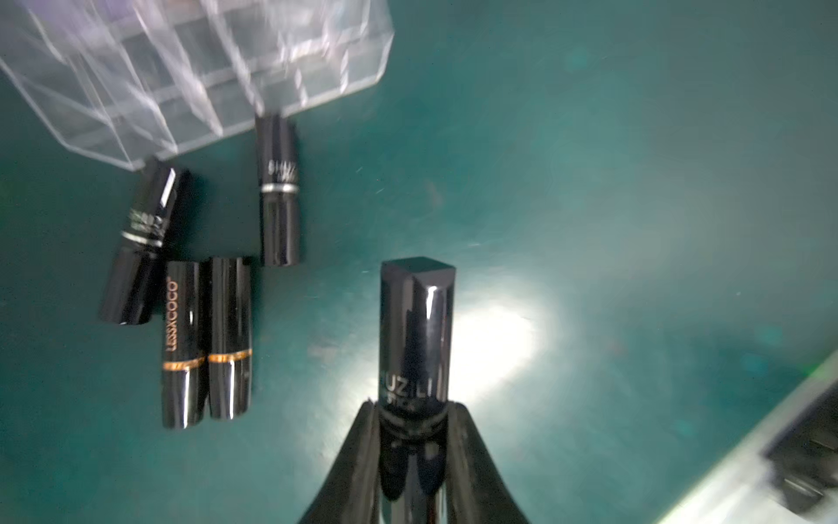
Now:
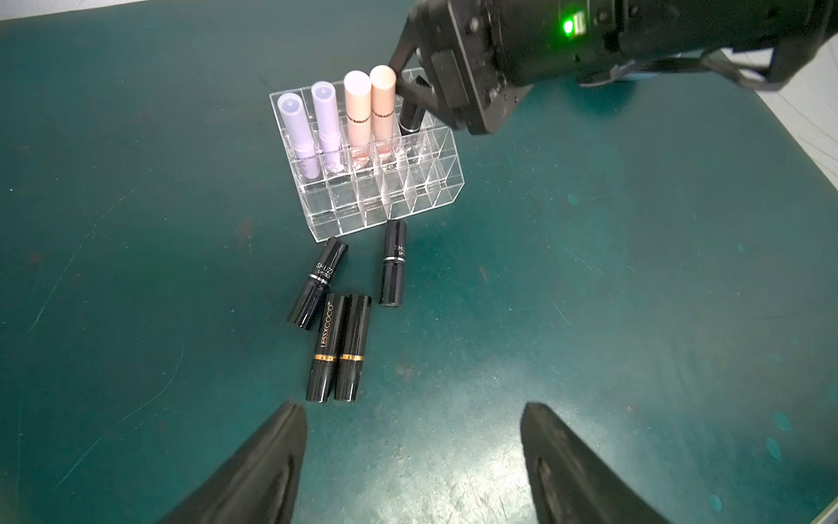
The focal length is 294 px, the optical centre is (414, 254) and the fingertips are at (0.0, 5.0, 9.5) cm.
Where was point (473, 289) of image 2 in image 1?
[419, 220]
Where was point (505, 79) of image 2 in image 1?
out of view
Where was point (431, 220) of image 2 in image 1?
[344, 110]
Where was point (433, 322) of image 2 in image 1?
[360, 277]
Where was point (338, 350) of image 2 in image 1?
[204, 347]
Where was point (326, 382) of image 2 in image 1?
[189, 399]
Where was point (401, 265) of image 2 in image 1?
[291, 198]
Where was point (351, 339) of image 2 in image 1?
[220, 331]
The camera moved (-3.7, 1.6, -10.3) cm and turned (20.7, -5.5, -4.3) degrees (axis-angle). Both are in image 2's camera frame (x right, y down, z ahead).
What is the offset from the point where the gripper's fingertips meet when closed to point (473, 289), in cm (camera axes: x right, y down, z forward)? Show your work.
In image 1: (419, 220)
Lens distortion: small, but non-square pixels can throw off triangulation
Estimated depth ≈ 28.2 cm
Right of the camera ≈ 5.7 cm
Down from the camera ≈ 3.1 cm
Offset = (right, down, depth) − fingertips = (5.7, 3.1, 28.2) − (0.0, 5.0, 9.5) = (5.7, -1.9, 18.7) cm
Would closing now pinch that exact spot? no
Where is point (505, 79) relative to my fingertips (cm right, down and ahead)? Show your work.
In image 1: out of view, so can't triangulate
Estimated depth ≈ 14.2 cm
Right of the camera ≈ 4.4 cm
Down from the camera ≈ -7.9 cm
Offset = (right, down, depth) − fingertips = (4.4, -7.9, 14.2) − (0.0, 5.0, 9.5) = (4.4, -12.9, 4.7) cm
Would closing now pinch that exact spot? no
